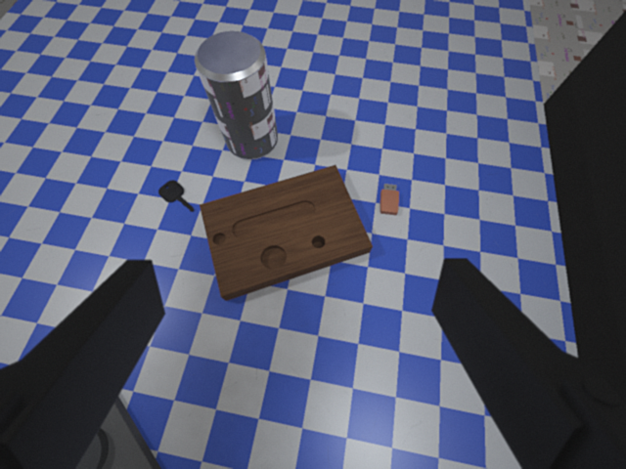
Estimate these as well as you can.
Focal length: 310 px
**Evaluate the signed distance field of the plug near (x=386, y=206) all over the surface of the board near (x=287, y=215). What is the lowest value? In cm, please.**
3.0

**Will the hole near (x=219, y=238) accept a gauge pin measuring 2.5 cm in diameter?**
no

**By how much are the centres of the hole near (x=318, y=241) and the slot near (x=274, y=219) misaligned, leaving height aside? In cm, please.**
5.4

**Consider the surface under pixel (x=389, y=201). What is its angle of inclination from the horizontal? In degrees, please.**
0

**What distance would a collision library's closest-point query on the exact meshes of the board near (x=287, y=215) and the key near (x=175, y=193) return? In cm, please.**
1.3

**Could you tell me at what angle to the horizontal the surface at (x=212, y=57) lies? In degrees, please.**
0

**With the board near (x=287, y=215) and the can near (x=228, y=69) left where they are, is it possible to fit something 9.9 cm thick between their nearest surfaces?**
no

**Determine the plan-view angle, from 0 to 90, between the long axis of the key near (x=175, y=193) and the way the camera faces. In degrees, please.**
48

